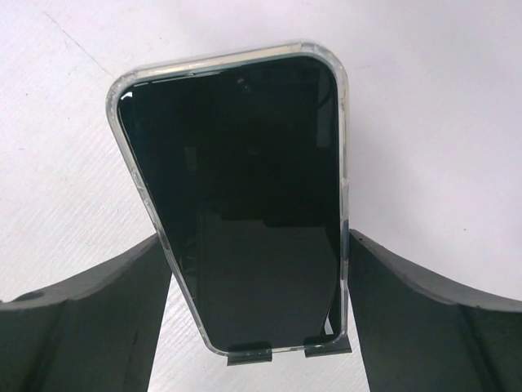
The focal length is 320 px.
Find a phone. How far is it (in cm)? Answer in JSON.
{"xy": [231, 139], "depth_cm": 10.7}
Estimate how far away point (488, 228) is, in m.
0.24
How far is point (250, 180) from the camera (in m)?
0.12
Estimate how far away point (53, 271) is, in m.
0.26
